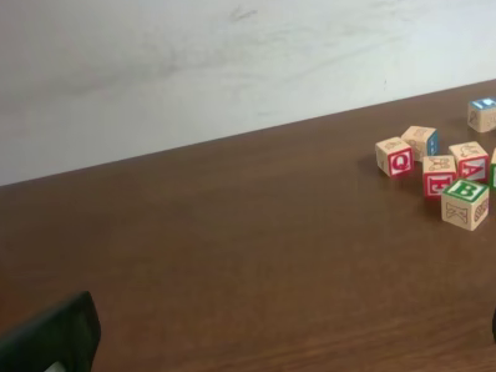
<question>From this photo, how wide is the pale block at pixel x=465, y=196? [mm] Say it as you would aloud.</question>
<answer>forty millimetres</answer>
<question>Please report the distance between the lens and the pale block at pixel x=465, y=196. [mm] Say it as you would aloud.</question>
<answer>three hundred forty-five millimetres</answer>
